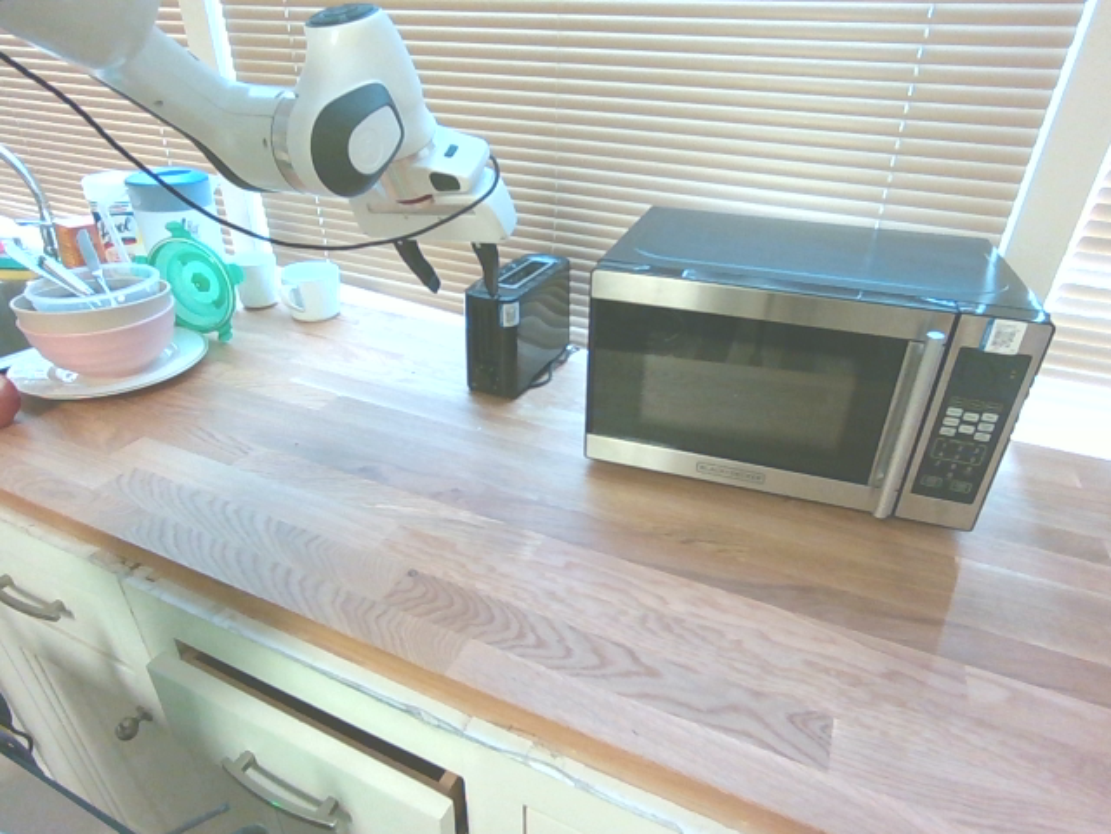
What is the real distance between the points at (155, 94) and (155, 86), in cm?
0.7
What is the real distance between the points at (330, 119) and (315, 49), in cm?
7.0
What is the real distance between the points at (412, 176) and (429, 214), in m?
0.07
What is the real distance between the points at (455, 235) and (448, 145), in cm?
10.2
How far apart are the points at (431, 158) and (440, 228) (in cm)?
9.5
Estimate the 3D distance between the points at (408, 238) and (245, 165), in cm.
21.8
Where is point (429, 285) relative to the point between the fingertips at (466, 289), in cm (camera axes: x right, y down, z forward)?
-4.7, -0.5, 0.1
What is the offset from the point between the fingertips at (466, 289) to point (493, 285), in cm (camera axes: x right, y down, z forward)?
3.9, 0.3, -3.8
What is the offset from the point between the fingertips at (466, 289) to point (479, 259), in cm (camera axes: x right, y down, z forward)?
2.5, -2.2, -6.9
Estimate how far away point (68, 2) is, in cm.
39.4
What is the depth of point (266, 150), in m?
0.60
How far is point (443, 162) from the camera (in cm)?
69.3
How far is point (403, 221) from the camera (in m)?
0.79
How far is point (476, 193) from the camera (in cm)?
70.7
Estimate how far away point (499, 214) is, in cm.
72.8
